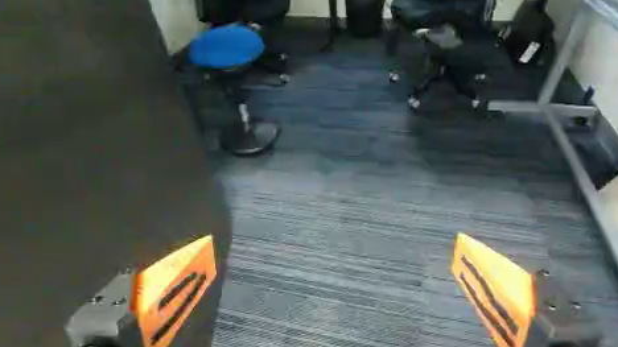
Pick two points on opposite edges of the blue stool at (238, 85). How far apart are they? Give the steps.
Physical size ~ 59.9 cm
Edge pixels: (218, 28), (262, 151)
Size in pixels = sqrt((262 - 218)**2 + (151 - 28)**2) = 131 px
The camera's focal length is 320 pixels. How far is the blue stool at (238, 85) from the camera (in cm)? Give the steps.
Depth = focal length * physical size / size in pixels = 320 * 59.9 / 131 = 146.3 cm
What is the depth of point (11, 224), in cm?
38.1
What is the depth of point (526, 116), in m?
1.80
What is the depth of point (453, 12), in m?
1.61
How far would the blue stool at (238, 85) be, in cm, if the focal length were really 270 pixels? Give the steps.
Depth = focal length * physical size / size in pixels = 270 * 59.9 / 131 = 123.5 cm
